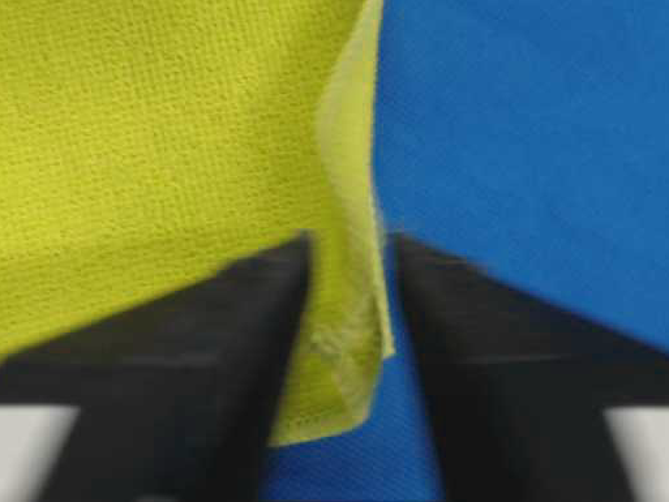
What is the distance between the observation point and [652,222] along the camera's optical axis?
191mm

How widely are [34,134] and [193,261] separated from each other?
4.5cm

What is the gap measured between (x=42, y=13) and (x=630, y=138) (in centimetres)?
13.7

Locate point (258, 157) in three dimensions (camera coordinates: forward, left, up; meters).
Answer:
(0.185, 0.017, 0.021)

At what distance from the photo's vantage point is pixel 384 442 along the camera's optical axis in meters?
0.190

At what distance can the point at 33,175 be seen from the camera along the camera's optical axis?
0.181 meters

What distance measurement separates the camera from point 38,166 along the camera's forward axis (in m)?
0.181

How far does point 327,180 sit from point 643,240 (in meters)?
0.074

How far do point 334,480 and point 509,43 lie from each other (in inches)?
4.26

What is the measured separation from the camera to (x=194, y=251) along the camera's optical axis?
0.182 meters

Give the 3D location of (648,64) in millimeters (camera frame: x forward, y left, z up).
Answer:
(195, -75, 44)

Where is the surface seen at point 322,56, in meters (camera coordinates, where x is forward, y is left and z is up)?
(0.190, 0.003, 0.045)

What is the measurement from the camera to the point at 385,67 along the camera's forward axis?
189 mm

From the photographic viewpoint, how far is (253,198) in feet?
0.603

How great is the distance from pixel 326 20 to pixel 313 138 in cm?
2.8

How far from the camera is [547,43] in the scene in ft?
0.634

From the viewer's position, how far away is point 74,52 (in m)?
0.184
